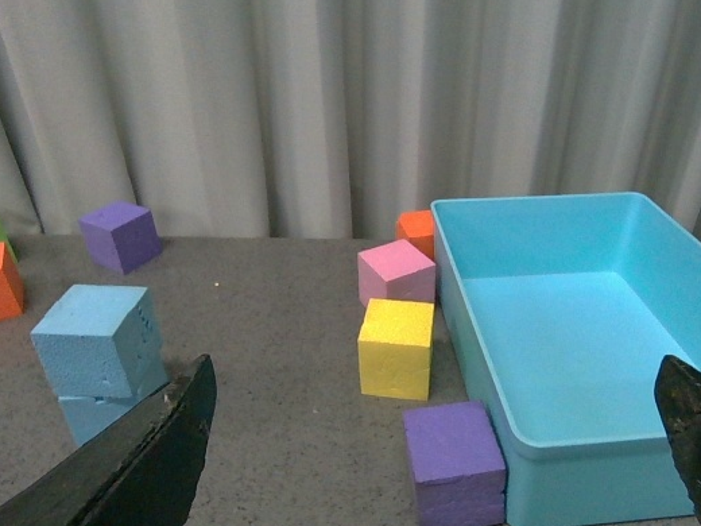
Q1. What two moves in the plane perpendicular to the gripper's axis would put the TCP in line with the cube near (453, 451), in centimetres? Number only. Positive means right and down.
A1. (3.9, 21.8)

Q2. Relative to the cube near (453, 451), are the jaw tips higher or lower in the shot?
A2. higher

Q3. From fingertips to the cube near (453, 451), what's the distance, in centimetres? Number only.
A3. 27.3

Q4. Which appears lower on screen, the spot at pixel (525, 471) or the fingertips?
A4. the spot at pixel (525, 471)

